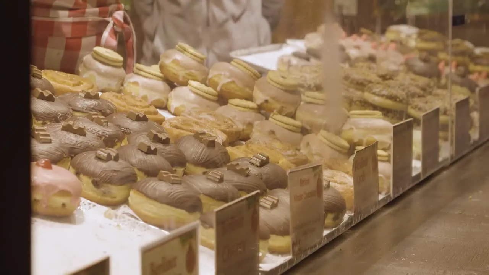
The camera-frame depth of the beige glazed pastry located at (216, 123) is 1.41 m.
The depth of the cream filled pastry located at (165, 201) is 1.17 m.
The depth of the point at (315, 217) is 1.39 m.
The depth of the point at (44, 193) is 1.09 m.
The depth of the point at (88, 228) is 1.09 m.
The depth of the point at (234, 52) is 1.40 m.
